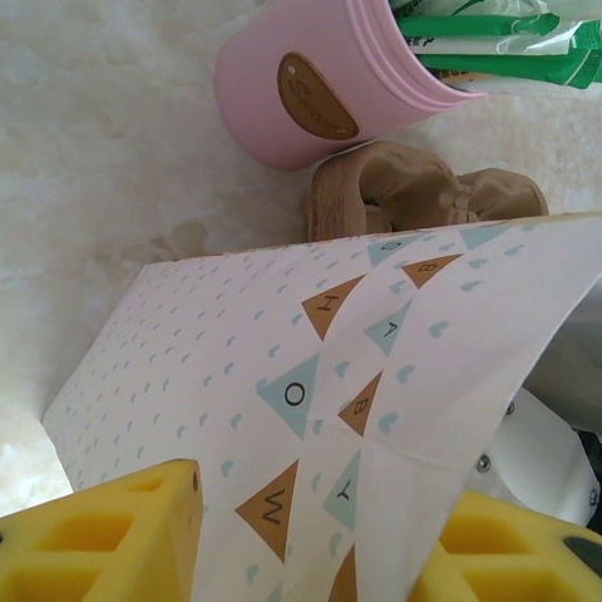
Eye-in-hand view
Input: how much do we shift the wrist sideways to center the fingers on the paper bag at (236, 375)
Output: 0.5 in to the left
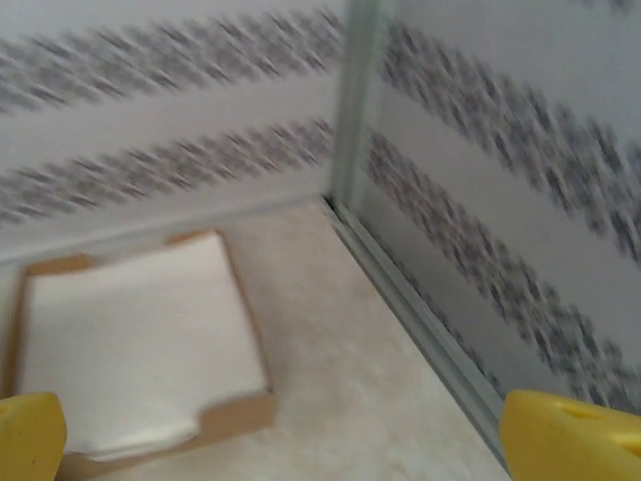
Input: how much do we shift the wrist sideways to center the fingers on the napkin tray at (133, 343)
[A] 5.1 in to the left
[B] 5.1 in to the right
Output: [A]
